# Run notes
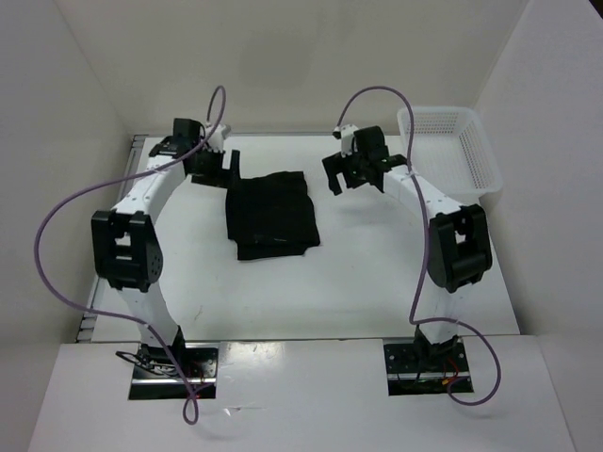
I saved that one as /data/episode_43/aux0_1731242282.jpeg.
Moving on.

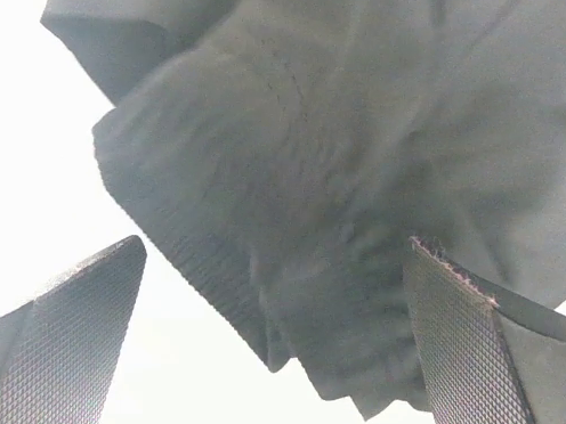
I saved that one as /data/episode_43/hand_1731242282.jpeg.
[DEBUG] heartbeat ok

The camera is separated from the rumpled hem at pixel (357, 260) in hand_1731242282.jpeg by 15.3 centimeters.
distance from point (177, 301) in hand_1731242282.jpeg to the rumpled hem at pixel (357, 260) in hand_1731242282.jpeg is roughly 10.2 centimeters
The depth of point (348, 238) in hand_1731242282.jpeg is 15.2 centimeters.
